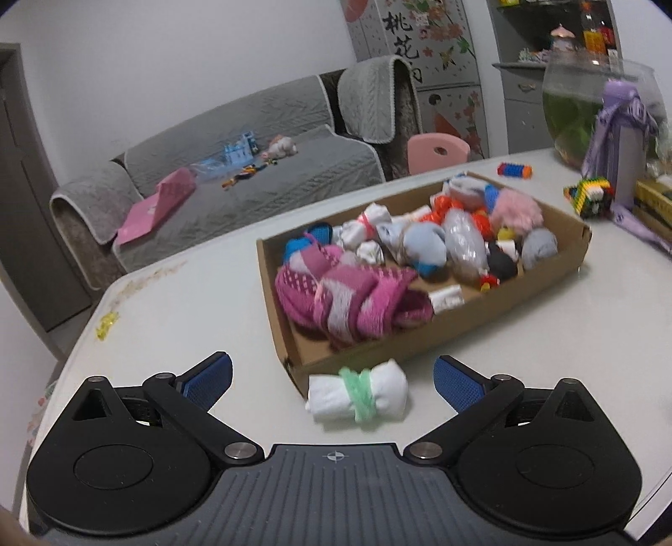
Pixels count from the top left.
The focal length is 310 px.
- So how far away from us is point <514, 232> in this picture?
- approximately 29.5 centimetres
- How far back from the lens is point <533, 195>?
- approximately 42.6 centimetres
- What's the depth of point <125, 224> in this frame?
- approximately 111.7 centimetres
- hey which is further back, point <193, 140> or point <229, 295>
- point <193, 140>
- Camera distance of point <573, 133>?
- approximately 42.5 centimetres
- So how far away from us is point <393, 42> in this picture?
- approximately 107.1 centimetres
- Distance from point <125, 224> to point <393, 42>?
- approximately 142.0 centimetres
